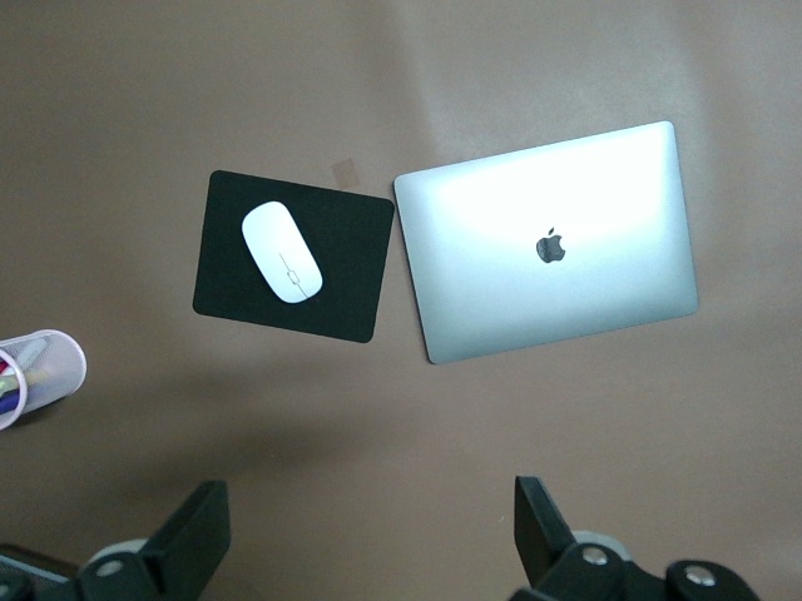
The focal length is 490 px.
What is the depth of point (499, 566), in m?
0.577
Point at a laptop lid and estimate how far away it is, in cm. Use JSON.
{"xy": [553, 243], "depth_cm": 52.5}
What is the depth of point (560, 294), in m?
0.531
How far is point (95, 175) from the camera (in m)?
0.534
